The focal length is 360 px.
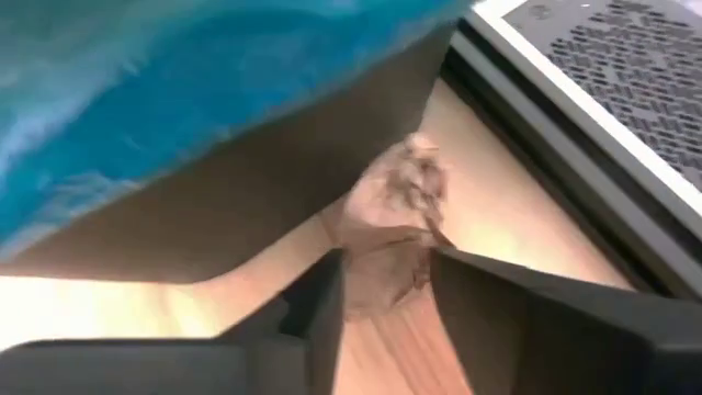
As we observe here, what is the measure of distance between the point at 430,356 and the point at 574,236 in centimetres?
6.6

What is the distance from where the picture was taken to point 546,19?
415 mm

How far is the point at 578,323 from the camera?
45 millimetres

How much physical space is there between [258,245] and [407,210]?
5.6 centimetres

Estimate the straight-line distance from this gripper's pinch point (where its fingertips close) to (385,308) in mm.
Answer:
22

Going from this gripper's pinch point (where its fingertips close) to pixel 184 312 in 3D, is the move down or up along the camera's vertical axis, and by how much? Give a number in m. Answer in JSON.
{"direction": "down", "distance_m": 0.023}

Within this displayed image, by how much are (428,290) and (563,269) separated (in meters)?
0.047

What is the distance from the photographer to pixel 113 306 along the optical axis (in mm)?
134

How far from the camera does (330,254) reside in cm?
10.2

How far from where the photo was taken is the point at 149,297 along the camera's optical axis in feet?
0.437

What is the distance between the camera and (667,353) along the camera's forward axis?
3.3 centimetres

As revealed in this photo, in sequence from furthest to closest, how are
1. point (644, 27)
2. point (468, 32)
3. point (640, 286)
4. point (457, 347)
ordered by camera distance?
point (644, 27), point (468, 32), point (640, 286), point (457, 347)

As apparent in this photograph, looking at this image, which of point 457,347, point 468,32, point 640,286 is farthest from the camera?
point 468,32

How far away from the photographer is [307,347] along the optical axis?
6.5cm

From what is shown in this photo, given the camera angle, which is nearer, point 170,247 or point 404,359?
point 170,247

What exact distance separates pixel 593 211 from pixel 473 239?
39 mm

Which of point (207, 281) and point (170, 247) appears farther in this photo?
point (207, 281)

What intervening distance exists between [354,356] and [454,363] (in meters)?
0.032

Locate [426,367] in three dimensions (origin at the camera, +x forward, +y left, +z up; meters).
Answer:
(0.114, -0.023, -0.054)

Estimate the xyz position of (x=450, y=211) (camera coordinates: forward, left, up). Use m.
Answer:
(0.134, -0.036, -0.005)

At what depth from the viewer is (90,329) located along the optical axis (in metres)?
0.131

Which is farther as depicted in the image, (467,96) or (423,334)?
(467,96)

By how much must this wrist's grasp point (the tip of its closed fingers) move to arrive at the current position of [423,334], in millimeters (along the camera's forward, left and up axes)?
(9, -13, -26)

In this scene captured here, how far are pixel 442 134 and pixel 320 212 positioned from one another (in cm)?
6.0

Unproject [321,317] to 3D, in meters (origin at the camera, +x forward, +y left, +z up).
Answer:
(0.075, 0.007, -0.025)

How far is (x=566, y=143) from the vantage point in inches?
4.58

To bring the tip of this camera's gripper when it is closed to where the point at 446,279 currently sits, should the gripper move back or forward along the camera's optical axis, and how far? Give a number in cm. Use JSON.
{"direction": "back", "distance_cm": 2.2}
